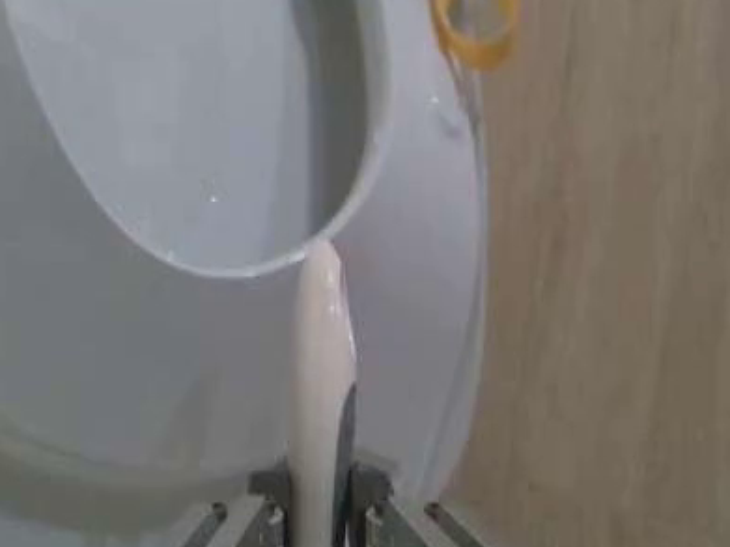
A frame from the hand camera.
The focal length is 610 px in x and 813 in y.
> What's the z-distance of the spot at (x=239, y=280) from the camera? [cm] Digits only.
24.5
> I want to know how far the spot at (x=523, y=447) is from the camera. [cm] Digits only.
61.1
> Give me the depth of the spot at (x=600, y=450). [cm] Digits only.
56.8
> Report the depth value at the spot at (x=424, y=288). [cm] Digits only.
31.5
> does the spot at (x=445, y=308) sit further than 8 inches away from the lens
yes
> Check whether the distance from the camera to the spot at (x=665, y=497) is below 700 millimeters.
yes
